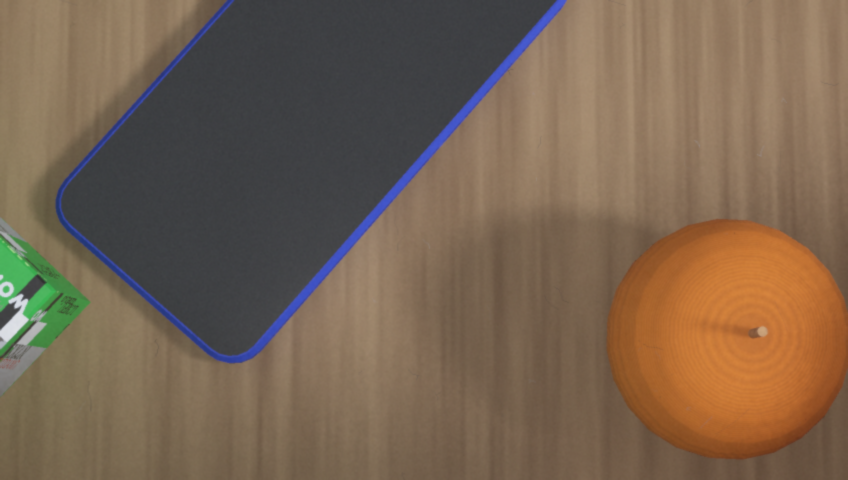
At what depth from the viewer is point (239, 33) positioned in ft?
1.415

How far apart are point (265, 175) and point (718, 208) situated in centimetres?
13.4

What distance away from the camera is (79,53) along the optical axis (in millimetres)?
438

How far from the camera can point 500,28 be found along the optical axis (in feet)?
1.419

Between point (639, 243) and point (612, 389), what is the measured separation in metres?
0.044

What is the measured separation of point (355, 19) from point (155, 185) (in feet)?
0.249

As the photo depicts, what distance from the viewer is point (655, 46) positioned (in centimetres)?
44.1

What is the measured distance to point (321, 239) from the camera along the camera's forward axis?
1.394ft

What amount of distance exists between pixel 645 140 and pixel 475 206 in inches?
2.15

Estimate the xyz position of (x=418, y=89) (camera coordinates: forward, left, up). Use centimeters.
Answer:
(43.0, 0.2, 4.4)

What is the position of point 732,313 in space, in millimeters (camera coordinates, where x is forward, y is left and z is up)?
(372, -78, -19)

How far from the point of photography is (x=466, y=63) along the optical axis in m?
0.431

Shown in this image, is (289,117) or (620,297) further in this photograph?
(289,117)

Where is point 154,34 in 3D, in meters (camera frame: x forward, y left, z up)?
(0.439, 0.081, 0.061)

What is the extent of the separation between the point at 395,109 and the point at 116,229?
0.289 ft

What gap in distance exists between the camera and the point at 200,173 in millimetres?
427

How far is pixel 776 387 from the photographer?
372 millimetres

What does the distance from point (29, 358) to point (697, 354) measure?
7.40 inches

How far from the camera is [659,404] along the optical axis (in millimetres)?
383

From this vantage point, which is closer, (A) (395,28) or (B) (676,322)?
(B) (676,322)
